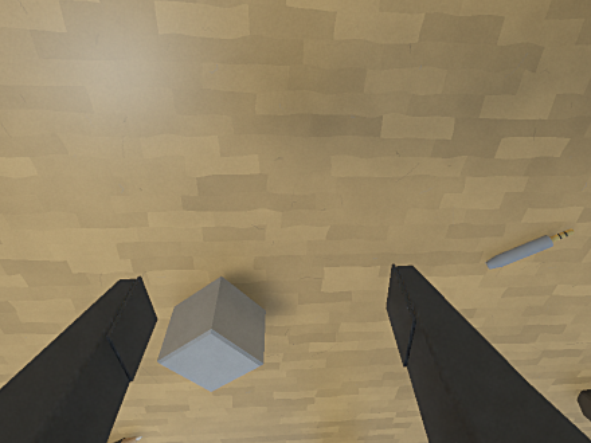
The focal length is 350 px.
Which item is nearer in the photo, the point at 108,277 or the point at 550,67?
the point at 550,67

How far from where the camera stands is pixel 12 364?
0.256 meters

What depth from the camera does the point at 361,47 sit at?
145mm

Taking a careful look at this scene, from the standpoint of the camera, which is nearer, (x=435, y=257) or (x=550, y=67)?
(x=550, y=67)

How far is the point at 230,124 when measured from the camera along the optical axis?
162 millimetres

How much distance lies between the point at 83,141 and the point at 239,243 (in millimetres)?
92

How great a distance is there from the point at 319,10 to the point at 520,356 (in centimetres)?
30.1

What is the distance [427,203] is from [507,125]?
5.4 centimetres

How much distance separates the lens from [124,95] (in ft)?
0.500

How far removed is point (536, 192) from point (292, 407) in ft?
0.840

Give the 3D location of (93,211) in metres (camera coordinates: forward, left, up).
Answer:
(0.186, 0.106, 0.005)

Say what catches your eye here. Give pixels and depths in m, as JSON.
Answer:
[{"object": "block", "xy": [215, 336], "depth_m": 0.185}, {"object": "plug", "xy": [525, 250], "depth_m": 0.207}]

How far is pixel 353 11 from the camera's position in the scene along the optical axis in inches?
5.38

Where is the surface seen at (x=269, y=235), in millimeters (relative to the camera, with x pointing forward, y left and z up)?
(200, 15, -8)

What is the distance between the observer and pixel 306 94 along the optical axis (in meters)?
0.155

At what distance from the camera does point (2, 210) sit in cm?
18.3

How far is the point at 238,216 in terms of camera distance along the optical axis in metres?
0.192

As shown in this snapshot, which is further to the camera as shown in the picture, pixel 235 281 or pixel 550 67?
pixel 235 281
